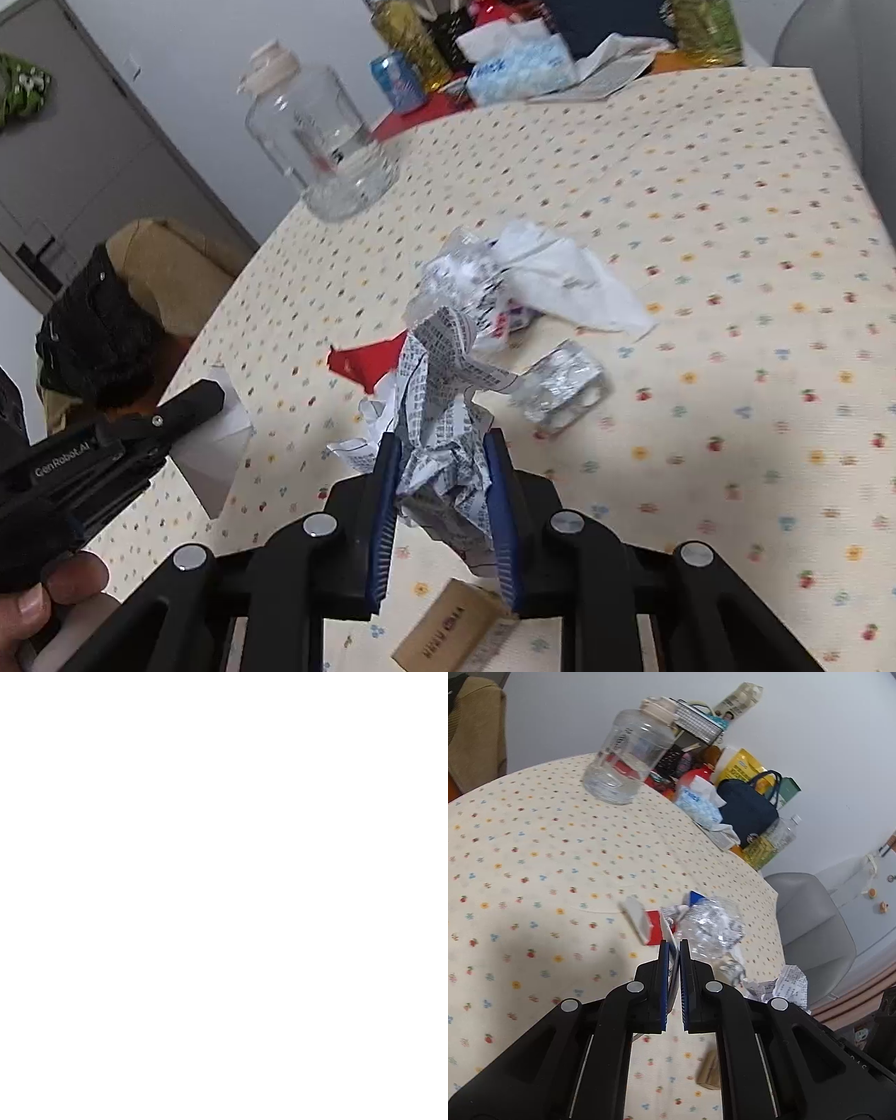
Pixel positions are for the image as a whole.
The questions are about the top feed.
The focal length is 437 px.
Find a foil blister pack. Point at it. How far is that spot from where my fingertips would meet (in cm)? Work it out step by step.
Where the fingertips would meet: at (442, 450), depth ≈ 12.9 cm
Foil blister pack: at (563, 387), depth ≈ 20.0 cm
Ahead = object depth − fingertip depth = 20.0 − 12.9 = 7.1 cm
Right of the fingertips ≈ 5.8 cm
Down from the fingertips ≈ -0.9 cm
Straight-line distance = √(ahead² + right² + down²) = √(7.1² + 5.8² + (-0.9)²) = 9.2 cm
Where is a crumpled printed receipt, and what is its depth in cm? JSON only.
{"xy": [439, 412], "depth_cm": 11.4}
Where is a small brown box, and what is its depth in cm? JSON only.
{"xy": [449, 635], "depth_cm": 14.0}
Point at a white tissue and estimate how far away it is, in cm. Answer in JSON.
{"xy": [566, 278], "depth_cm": 24.8}
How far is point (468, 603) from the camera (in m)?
0.146
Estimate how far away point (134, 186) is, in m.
1.389
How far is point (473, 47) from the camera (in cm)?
48.1
